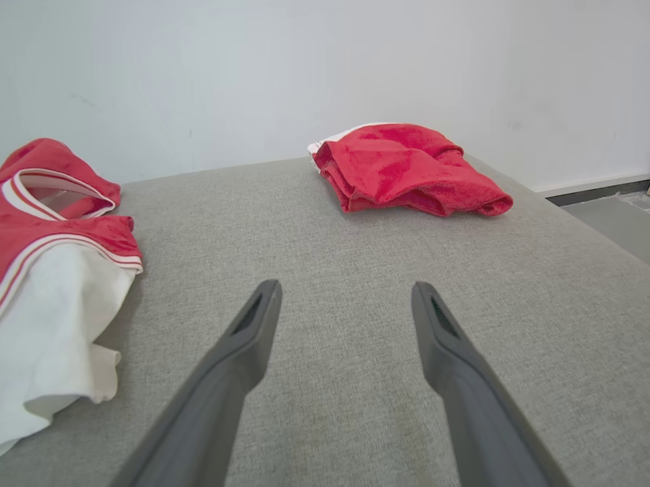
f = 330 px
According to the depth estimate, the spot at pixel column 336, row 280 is 9.4 inches from the camera.
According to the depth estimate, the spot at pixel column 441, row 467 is 5.7 inches from the camera.
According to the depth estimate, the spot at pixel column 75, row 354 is 6.3 inches from the camera.
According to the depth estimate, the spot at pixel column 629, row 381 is 6.5 inches from the camera.
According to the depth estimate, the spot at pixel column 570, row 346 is 7.3 inches from the camera.
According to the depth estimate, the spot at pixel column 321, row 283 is 9.3 inches from the camera.
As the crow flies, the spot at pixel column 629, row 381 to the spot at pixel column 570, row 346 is 1.3 inches.
